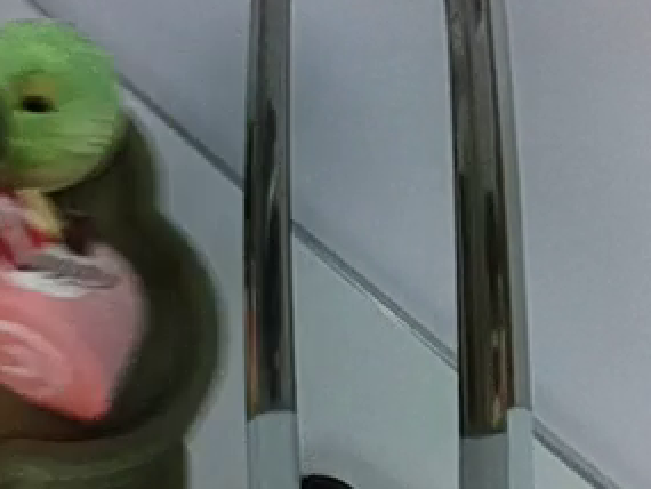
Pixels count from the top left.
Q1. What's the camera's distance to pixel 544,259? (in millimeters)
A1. 582 mm

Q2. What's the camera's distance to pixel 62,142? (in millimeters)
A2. 271 mm

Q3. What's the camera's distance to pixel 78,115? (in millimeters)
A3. 278 mm

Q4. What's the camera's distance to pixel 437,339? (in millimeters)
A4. 662 mm

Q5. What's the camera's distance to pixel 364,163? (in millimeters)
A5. 613 mm

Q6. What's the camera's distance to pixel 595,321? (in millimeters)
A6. 591 mm

